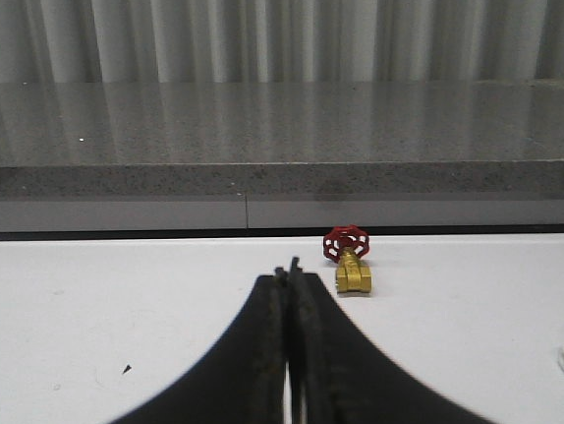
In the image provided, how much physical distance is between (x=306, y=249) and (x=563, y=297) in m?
0.27

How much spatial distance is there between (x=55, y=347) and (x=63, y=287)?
10.2cm

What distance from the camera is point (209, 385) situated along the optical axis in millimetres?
73

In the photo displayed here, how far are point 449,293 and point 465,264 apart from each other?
6.7cm

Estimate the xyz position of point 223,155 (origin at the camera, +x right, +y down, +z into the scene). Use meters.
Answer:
(-0.072, -0.069, 0.594)

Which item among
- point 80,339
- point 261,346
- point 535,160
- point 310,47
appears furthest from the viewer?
point 310,47

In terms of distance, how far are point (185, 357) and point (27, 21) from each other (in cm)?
98.8

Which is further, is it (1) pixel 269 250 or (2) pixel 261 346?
(1) pixel 269 250

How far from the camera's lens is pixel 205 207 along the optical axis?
1.952 feet

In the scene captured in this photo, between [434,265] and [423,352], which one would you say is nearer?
[423,352]

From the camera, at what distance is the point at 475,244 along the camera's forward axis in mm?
578

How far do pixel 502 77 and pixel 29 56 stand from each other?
1.09 metres

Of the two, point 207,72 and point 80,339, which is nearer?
point 80,339

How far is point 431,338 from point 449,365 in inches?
1.33

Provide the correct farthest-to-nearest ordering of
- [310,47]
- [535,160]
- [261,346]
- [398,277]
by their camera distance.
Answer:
1. [310,47]
2. [535,160]
3. [398,277]
4. [261,346]

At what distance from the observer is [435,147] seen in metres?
0.62

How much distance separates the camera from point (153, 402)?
6.7 centimetres

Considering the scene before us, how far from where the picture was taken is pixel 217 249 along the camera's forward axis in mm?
578

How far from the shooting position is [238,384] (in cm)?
7.3

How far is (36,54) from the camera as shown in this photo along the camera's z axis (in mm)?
1126

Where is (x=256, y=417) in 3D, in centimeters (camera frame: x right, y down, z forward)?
(-0.3, 2.7, 6.4)

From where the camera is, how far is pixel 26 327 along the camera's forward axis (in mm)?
448

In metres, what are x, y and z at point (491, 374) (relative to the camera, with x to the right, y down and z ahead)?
(0.163, 0.126, 0.382)
